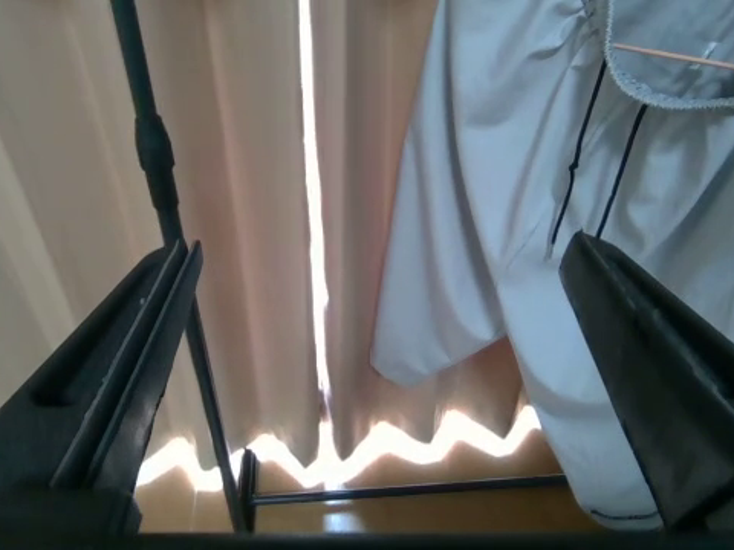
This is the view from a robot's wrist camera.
Which is the more distant of the spot at pixel (453, 136) and the spot at pixel (724, 42)?
A) the spot at pixel (453, 136) B) the spot at pixel (724, 42)
A) the spot at pixel (453, 136)
The spot at pixel (280, 437) is how far from the camera?
A) 433 centimeters B) 114 centimeters C) 59 centimeters D) 223 centimeters
B) 114 centimeters
Which object has the greater depth, the spot at pixel (384, 465) or the spot at pixel (31, 193)?
A) the spot at pixel (384, 465) B) the spot at pixel (31, 193)
A) the spot at pixel (384, 465)
Tell me the distance from the viewpoint to the spot at pixel (282, 428).
A) 46 centimeters B) 112 centimeters C) 72 centimeters
B) 112 centimeters
If you stretched a string from the spot at pixel (468, 437) straight to the spot at pixel (282, 428), how long would it be?
A) 42 centimeters B) 60 centimeters C) 30 centimeters
A) 42 centimeters
